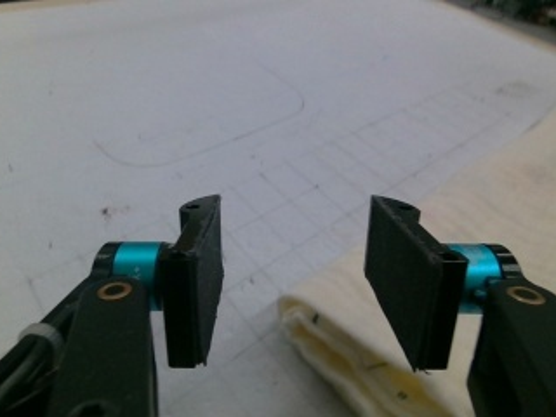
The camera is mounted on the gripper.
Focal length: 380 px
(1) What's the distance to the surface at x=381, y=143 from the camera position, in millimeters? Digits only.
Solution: 244
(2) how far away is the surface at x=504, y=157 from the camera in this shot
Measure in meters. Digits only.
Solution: 0.220
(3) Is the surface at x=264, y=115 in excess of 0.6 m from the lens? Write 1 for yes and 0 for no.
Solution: 0
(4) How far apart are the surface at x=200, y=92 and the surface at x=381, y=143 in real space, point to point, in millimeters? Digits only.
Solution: 123
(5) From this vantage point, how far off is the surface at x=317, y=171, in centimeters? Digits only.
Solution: 21.3
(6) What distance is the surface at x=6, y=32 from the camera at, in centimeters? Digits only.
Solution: 26.9
